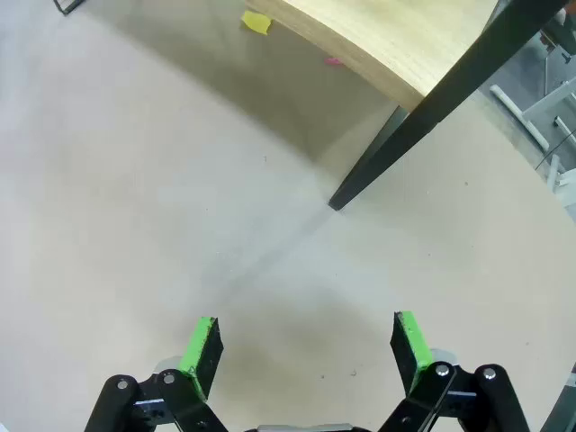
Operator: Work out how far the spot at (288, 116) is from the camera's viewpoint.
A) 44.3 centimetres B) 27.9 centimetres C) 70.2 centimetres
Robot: B
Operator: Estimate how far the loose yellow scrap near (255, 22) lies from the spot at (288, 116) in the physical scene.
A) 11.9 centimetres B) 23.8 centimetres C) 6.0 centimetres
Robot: A
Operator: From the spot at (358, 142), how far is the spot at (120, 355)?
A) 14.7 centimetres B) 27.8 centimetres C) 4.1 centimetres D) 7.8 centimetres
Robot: B
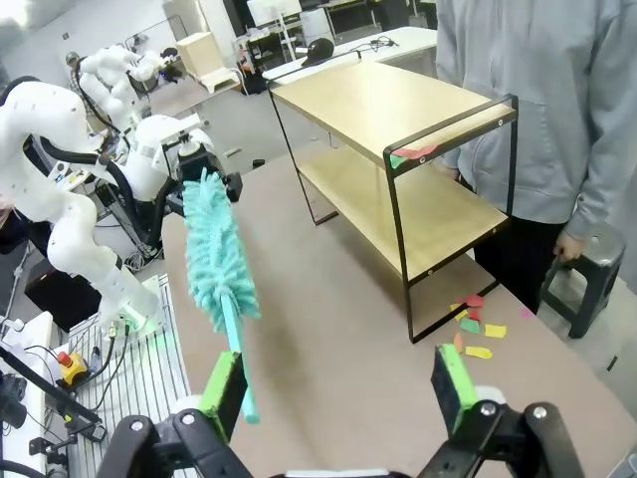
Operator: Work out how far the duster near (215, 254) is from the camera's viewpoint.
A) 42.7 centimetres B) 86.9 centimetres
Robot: A
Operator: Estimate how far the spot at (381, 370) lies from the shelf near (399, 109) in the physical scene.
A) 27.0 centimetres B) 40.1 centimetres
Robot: B
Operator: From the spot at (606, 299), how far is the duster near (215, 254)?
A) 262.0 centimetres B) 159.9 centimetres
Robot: B
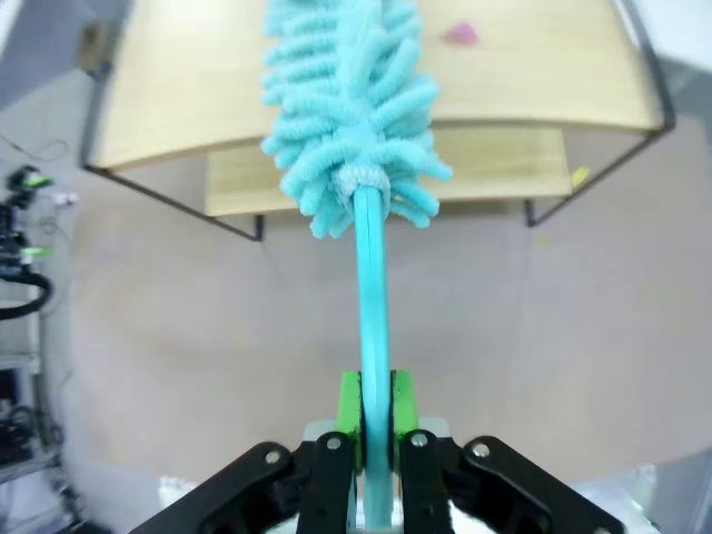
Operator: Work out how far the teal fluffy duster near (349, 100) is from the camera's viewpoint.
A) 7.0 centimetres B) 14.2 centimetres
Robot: B
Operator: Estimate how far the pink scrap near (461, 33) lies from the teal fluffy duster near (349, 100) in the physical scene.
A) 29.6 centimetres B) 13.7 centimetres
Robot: B
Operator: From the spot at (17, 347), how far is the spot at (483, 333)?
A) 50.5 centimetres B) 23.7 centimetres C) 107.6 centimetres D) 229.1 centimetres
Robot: D
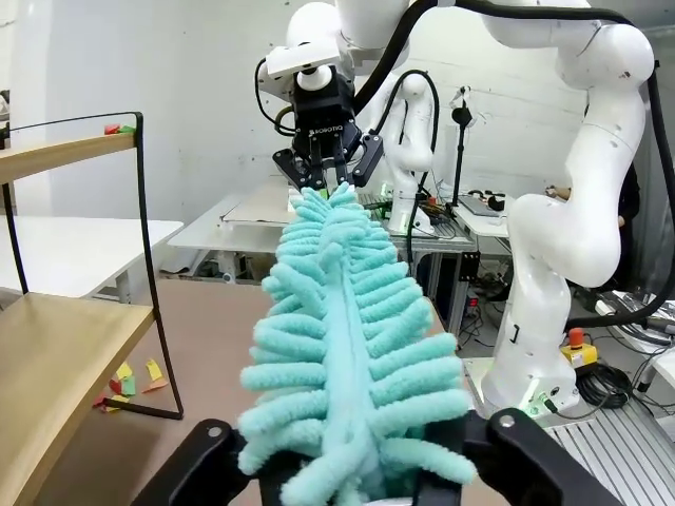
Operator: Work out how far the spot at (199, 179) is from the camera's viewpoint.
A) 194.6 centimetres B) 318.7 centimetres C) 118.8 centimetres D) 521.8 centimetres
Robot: B
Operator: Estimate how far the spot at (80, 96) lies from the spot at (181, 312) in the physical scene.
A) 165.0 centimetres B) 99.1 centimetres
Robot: A
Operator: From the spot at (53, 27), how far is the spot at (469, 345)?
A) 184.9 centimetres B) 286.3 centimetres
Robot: B
